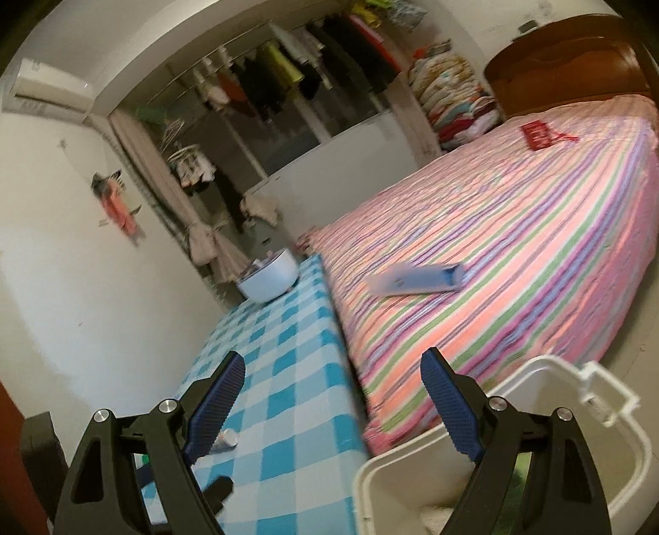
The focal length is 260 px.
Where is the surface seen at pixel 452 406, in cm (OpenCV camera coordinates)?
(4.4, 4.9, 7.6)

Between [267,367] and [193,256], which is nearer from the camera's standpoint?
[267,367]

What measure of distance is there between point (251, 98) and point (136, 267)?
1.730 meters

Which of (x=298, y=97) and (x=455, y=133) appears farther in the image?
(x=298, y=97)

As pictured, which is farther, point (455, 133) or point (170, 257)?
point (455, 133)

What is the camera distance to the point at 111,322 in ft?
2.406

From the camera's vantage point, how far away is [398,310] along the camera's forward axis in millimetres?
381

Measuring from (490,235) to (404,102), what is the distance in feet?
8.689

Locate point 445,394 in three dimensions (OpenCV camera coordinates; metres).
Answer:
(0.043, 0.047, 0.082)

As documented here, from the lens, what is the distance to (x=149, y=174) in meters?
1.475

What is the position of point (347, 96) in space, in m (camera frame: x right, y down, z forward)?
(0.197, -1.946, 2.501)

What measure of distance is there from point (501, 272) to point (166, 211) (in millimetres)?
1937

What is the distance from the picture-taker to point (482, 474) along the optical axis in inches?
1.55

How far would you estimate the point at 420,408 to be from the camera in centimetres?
25.5

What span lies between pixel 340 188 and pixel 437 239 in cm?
235.0

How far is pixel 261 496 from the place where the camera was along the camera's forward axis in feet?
0.657

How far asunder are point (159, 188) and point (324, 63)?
1.897m

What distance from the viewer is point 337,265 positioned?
81.6 cm

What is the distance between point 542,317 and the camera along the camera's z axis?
10.54 inches

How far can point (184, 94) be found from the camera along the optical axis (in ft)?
6.039

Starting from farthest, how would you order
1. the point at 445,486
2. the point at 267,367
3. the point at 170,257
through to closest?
1. the point at 170,257
2. the point at 267,367
3. the point at 445,486

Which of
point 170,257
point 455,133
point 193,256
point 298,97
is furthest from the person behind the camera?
point 298,97

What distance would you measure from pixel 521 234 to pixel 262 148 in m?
2.734
